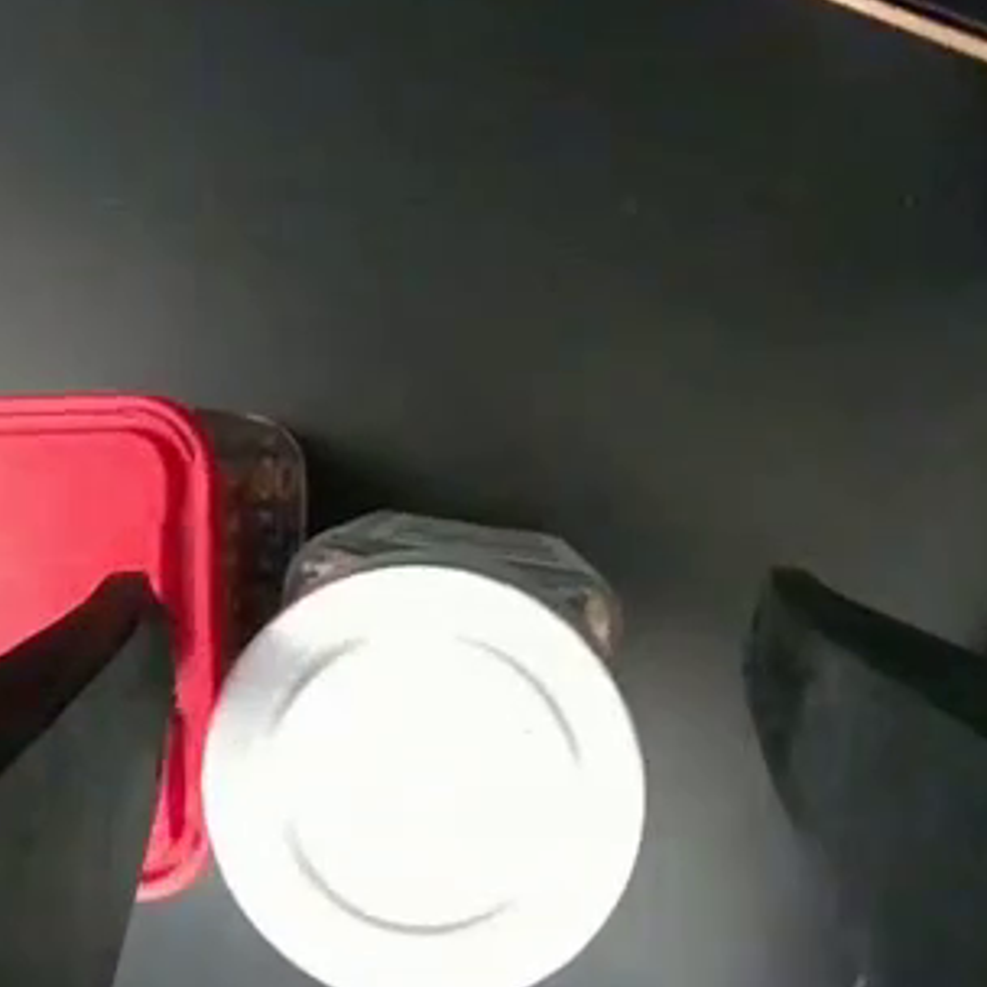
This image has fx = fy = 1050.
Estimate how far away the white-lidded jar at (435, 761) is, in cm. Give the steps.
Physical span: about 4.4 cm
Edges: (206, 761), (641, 761)
Span in pixels = 641 - 206 = 435 px
Distance from the camera = focal length * physical span / span in pixels = 1050 * 4.4 / 435 = 10.6 cm
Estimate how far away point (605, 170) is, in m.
0.211
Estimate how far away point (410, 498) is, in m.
0.213
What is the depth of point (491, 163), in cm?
21.4
